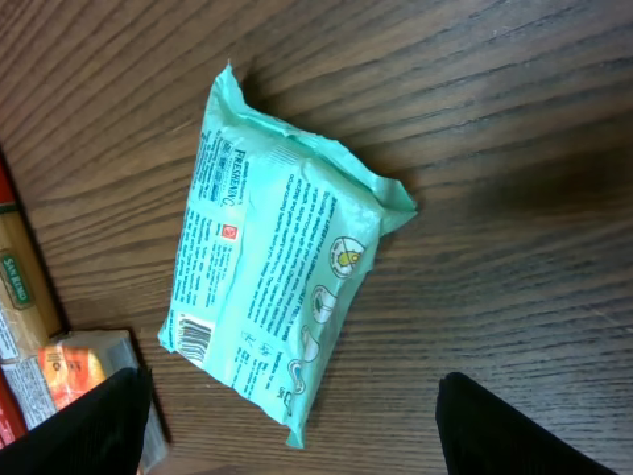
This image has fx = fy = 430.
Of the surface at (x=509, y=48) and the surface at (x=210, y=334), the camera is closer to the surface at (x=509, y=48).
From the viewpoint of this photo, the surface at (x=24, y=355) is 22.4 centimetres away.
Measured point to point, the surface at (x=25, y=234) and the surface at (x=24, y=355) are 6.7 centimetres apart.
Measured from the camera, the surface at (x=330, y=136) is 14.8 centimetres away.
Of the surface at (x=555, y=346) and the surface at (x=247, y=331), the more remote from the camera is the surface at (x=247, y=331).
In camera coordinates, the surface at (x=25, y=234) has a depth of 23.1 centimetres.
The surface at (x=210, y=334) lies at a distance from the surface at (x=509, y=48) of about 14.1 centimetres.
